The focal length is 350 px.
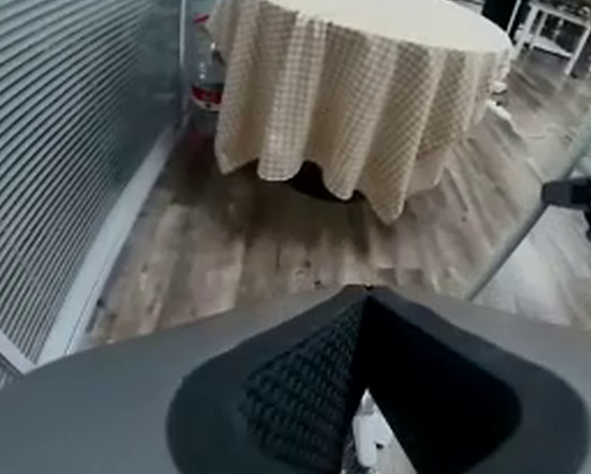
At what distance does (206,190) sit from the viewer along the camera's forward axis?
4.290 ft

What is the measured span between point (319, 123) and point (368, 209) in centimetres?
56.5

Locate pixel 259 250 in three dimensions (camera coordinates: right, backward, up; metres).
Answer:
(-0.115, -1.176, -0.046)

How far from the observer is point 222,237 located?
1.193 meters

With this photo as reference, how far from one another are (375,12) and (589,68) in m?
5.037

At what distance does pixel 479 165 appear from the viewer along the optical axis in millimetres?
1639

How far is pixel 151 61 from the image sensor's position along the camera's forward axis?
1030mm

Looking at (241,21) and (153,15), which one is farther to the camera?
(153,15)

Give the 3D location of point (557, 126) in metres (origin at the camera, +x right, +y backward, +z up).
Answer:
(1.989, -2.108, 0.730)

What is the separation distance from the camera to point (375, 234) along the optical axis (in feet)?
4.171

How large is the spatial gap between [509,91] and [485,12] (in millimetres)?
731

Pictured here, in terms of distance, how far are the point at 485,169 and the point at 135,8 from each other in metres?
1.681

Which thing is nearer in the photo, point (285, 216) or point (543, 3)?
point (285, 216)

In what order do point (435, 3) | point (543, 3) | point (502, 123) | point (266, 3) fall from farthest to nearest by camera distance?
point (543, 3), point (502, 123), point (435, 3), point (266, 3)

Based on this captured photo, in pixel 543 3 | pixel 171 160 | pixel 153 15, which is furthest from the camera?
pixel 543 3

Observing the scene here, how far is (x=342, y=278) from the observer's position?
1139 millimetres

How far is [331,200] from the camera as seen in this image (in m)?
1.356

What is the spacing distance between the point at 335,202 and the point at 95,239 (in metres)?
0.826

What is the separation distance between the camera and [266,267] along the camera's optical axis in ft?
3.730

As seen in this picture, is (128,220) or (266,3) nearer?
(266,3)

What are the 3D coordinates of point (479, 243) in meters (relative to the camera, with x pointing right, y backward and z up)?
(0.705, -1.279, -0.059)

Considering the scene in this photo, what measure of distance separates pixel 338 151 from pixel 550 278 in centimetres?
99.8

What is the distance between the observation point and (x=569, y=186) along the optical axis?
26.1 centimetres
